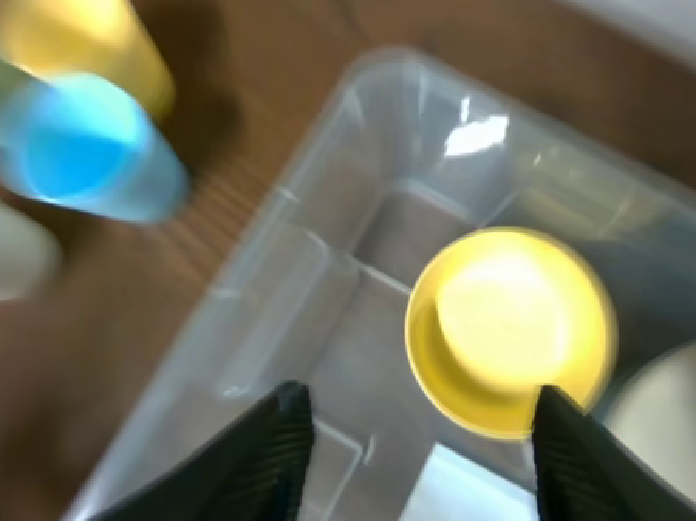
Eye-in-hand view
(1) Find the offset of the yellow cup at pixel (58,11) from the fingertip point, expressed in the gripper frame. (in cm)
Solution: left 22.9, up 7.3, forward 27.3
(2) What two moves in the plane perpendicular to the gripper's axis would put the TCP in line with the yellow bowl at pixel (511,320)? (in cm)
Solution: right 5.7, down 10.1
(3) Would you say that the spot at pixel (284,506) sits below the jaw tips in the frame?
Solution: yes
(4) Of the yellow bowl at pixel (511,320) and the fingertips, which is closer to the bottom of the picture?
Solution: the fingertips
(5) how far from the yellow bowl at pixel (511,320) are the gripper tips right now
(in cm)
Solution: 22.1
